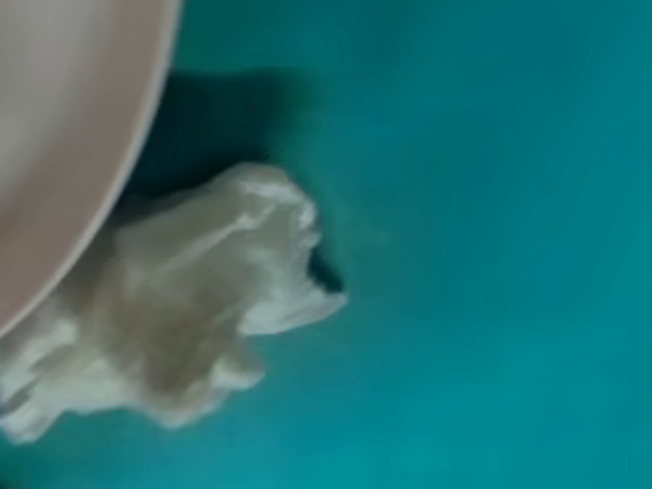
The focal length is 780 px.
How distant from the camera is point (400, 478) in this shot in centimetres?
18.2

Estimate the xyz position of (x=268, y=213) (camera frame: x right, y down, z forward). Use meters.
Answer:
(-0.009, -0.005, 0.115)

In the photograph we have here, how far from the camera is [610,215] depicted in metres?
0.146

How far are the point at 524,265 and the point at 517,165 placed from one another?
22 millimetres

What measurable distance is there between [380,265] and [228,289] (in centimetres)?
4.1

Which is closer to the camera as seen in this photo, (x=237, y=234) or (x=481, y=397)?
(x=237, y=234)

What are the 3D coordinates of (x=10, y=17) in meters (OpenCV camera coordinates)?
(-0.046, -0.033, 0.110)

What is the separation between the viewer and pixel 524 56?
0.127 m

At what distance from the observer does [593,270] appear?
15.3cm

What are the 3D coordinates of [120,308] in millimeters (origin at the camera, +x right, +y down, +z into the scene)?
(-30, 9, 111)

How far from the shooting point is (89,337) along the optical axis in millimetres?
116

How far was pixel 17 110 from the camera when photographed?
116 mm

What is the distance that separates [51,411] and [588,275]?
104 mm

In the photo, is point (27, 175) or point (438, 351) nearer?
point (27, 175)

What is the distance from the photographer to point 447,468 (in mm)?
182

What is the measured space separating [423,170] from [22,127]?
0.067 m

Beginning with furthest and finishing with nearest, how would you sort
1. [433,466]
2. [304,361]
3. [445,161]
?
[433,466], [304,361], [445,161]

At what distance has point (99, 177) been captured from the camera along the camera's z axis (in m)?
0.106

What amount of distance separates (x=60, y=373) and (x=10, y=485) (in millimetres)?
59

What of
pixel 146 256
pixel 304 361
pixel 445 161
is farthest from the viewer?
pixel 304 361

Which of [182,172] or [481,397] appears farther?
[481,397]

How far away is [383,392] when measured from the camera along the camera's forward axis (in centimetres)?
16.5

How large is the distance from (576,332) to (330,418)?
54 millimetres
